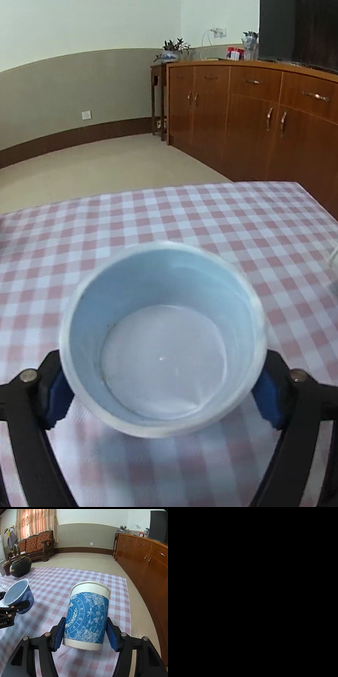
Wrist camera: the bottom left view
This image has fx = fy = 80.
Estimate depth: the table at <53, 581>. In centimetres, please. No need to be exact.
28

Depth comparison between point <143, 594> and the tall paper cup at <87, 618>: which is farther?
point <143, 594>

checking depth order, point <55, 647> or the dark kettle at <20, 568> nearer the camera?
point <55, 647>

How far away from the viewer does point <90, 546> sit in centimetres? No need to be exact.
211

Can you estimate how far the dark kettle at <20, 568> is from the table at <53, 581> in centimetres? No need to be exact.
23

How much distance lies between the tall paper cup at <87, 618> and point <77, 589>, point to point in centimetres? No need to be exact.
4

